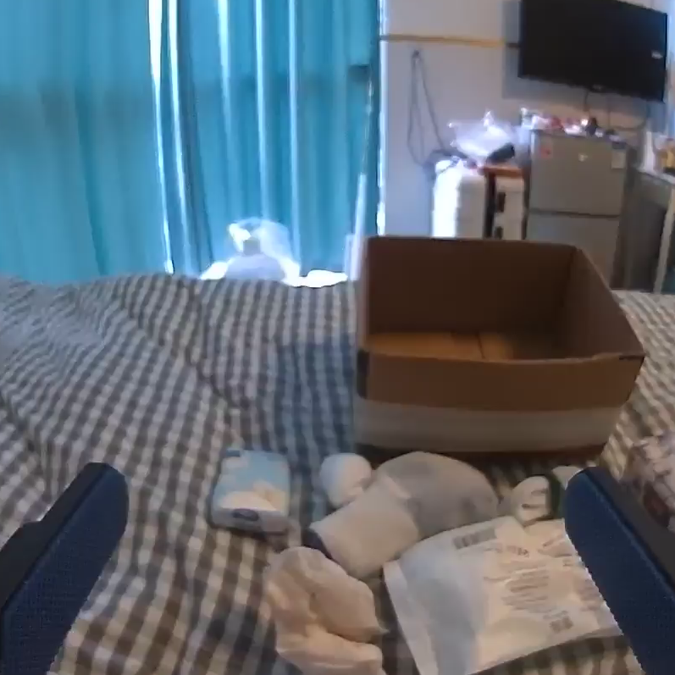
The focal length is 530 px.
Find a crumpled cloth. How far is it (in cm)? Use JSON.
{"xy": [328, 616], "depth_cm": 24.4}
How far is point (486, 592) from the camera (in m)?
0.247
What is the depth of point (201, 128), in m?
2.158
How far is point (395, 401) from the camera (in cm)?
36.6
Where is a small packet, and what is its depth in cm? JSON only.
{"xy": [251, 494], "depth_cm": 34.7}
